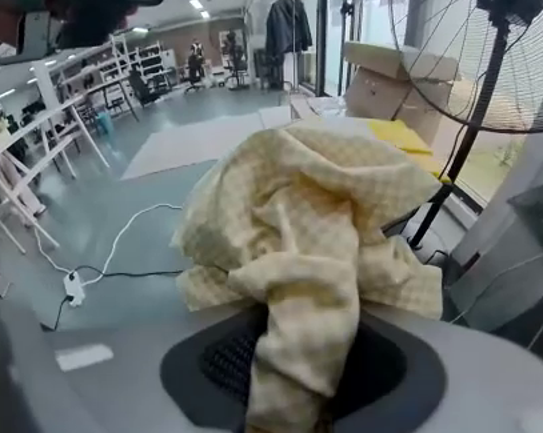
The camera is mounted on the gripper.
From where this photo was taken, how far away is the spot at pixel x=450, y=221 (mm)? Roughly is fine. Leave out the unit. 886
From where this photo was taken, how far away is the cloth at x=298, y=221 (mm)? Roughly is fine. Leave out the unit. 97
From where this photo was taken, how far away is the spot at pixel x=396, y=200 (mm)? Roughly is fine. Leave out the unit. 91
